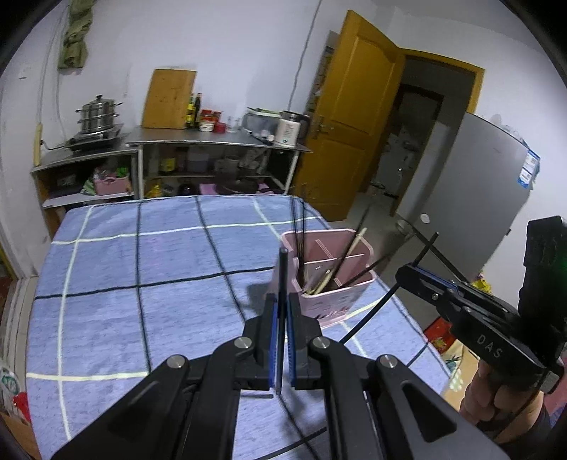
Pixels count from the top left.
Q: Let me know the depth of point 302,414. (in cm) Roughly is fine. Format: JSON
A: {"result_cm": 23}
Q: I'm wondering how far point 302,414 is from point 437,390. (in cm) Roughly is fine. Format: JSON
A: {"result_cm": 29}
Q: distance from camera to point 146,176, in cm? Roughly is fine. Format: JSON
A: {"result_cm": 124}
